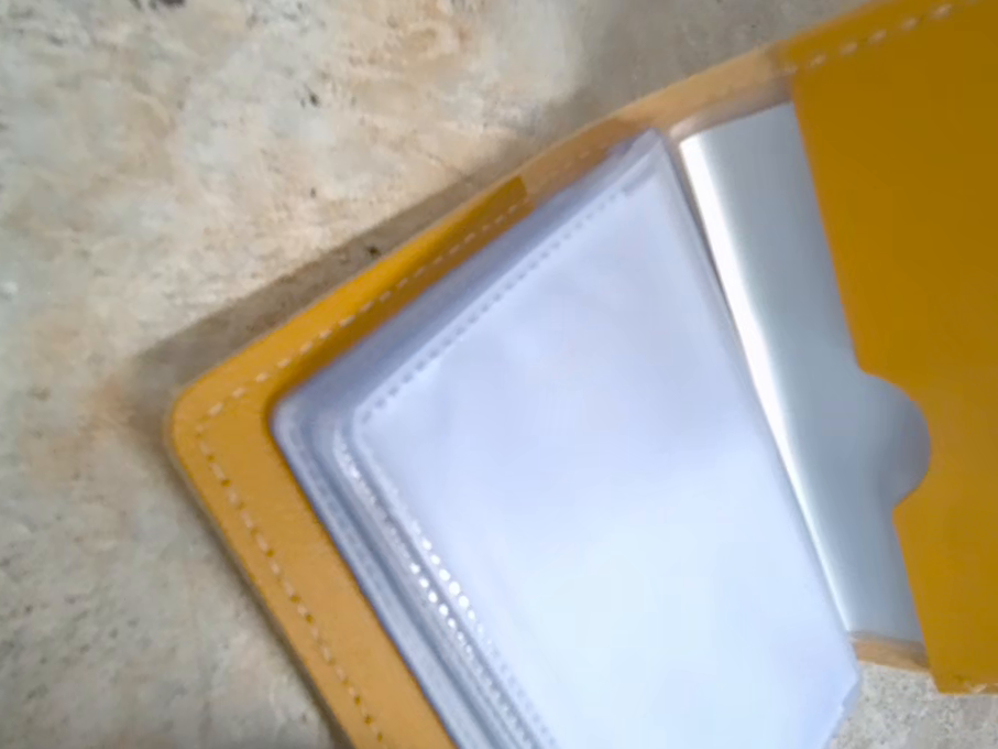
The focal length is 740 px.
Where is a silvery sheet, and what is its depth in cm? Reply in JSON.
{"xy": [785, 371], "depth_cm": 11.2}
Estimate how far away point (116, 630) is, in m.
0.079
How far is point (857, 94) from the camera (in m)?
0.091
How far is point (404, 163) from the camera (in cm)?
9.7
